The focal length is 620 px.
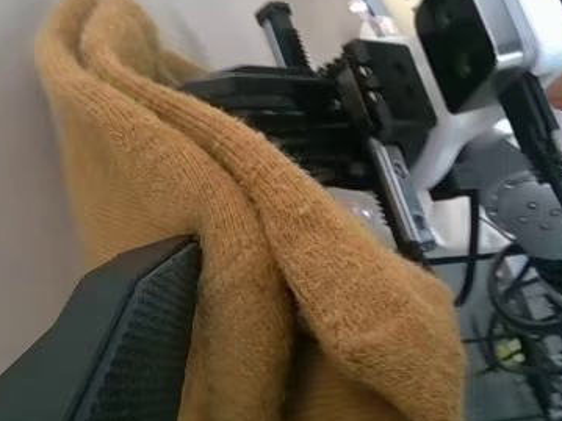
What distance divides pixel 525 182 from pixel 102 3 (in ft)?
0.661

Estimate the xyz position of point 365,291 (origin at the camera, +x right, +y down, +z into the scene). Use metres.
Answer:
(0.013, 0.012, 0.091)

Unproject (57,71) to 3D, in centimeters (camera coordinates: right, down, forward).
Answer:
(-4.9, -3.1, 13.9)

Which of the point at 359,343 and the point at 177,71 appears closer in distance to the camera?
the point at 359,343

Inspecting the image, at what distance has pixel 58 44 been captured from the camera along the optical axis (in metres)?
0.150

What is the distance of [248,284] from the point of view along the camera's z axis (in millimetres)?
95

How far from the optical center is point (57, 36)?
0.507 ft

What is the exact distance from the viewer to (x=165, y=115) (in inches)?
4.84

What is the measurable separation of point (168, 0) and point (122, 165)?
16.4 cm

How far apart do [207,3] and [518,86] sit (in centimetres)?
16.9

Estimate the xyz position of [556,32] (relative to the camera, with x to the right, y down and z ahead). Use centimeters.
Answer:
(7.7, -5.0, 16.6)

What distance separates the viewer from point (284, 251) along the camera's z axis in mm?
97

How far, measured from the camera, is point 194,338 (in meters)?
0.098

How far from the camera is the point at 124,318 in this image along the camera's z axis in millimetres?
72

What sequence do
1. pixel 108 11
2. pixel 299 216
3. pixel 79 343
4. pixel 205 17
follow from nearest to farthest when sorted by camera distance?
pixel 79 343, pixel 299 216, pixel 108 11, pixel 205 17

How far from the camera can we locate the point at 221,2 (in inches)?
12.29

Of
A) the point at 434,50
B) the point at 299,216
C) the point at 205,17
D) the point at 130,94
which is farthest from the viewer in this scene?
the point at 205,17

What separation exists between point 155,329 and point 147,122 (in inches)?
1.95

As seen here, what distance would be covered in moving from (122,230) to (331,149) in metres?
0.105

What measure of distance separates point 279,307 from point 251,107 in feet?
0.381

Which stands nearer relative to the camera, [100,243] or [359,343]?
[359,343]

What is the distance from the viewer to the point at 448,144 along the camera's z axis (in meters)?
0.224

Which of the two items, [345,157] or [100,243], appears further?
[345,157]
